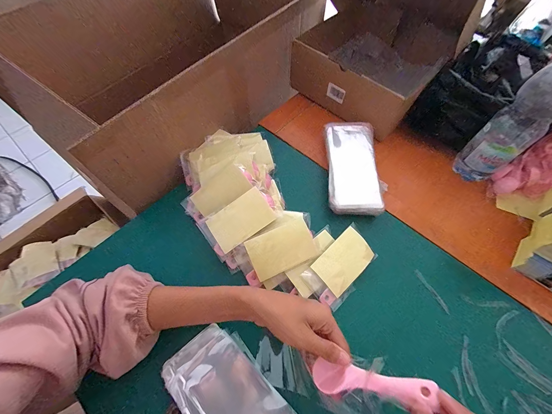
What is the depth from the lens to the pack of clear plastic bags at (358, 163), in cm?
44.0
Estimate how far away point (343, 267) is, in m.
0.35
